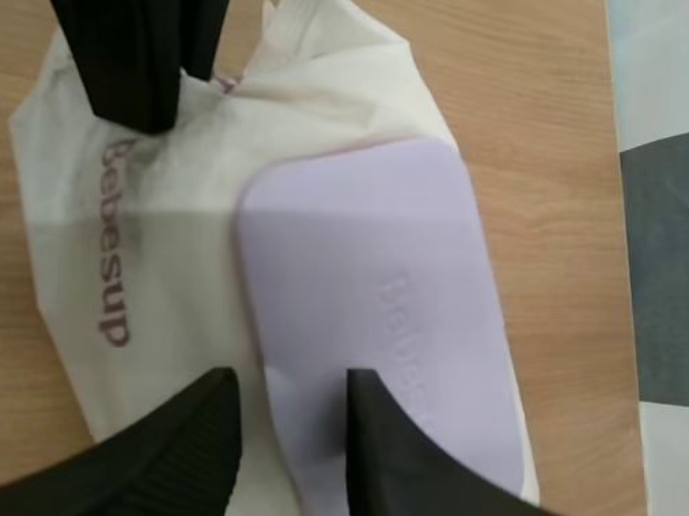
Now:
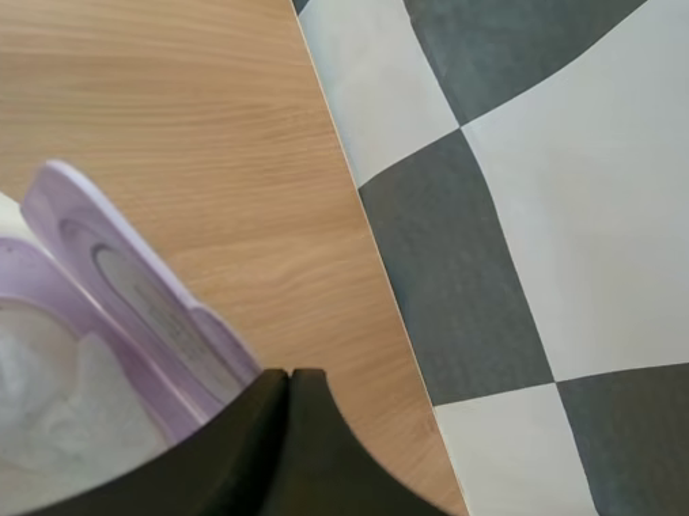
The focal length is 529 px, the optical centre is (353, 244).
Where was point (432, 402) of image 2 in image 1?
[640, 396]
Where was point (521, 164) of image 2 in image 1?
out of view
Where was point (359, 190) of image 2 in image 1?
[621, 155]
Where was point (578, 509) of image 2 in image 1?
out of view
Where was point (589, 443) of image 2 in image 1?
out of view
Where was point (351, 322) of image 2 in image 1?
[586, 287]
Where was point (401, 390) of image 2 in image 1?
[615, 373]
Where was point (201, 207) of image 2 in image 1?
[483, 124]
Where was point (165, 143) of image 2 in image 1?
[465, 49]
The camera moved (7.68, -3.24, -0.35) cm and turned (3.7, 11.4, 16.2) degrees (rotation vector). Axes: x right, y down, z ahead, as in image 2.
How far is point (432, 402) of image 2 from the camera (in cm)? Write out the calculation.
Match in image 1: (640, 396)
Lens distortion: small
With the camera's turn undone = (640, 396) rotated by (-3.7, -11.4, -16.2) degrees = (552, 352)
Disparity in x = 552 - 432 = 120 px
Pixels from centre = 552 - 353 = 199 px
Depth = (focal length · move right - pixels from centre · move ahead) / disparity = (529 · 7.68 - 199 · (-0.35)) / 120 = (4062.72 - (-69.65)) / 120 = 4132.37 / 120 = 34.4 cm
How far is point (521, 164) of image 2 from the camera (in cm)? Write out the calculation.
Match in image 1: out of view, so can't triangulate
Depth ≈ 28.3 cm
